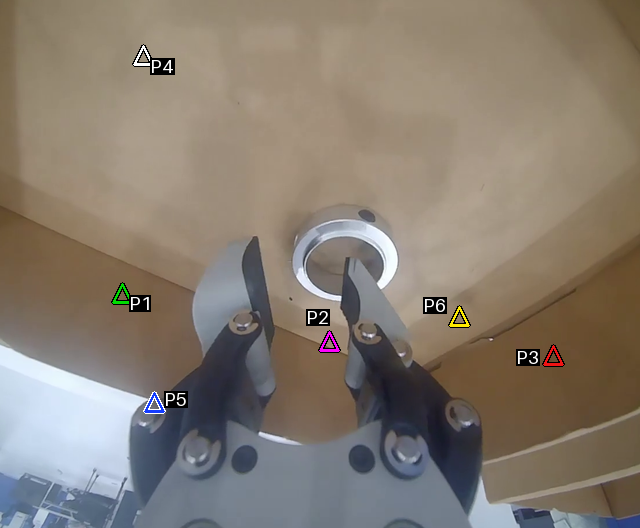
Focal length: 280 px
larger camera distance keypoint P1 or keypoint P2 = keypoint P2
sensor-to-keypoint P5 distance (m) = 0.070
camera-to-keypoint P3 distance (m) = 0.142
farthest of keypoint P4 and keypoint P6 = keypoint P6
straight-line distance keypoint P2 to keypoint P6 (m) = 0.083
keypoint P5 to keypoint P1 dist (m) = 0.100
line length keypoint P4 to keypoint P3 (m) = 0.227
